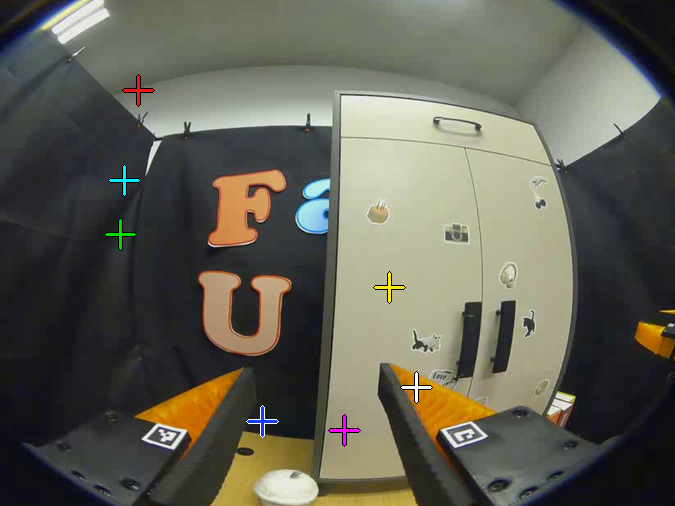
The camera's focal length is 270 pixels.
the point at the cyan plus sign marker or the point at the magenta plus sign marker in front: point at the magenta plus sign marker
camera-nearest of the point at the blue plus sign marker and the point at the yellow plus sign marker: point at the yellow plus sign marker
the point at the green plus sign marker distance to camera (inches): 29.5
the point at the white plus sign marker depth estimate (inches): 4.5
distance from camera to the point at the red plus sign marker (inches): 59.9
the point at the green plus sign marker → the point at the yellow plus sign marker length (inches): 38.4
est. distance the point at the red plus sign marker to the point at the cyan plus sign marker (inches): 79.5
